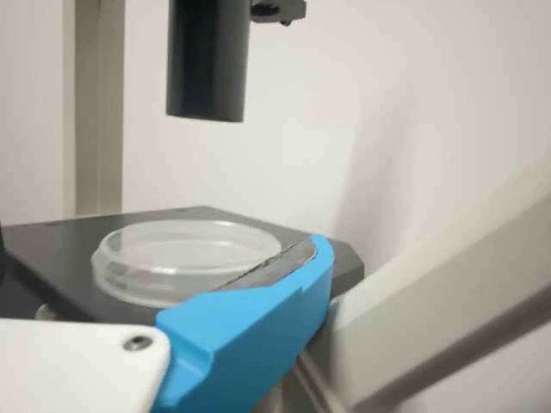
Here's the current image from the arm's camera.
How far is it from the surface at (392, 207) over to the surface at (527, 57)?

Best guess: 17.5 cm.

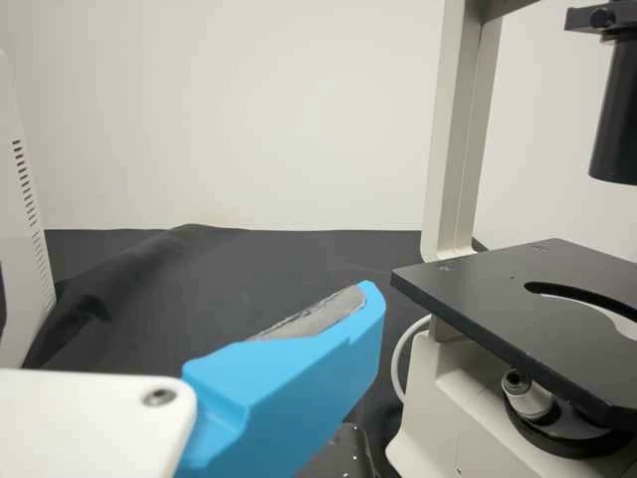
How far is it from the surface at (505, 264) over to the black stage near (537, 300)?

Best guess: 6.0 cm.

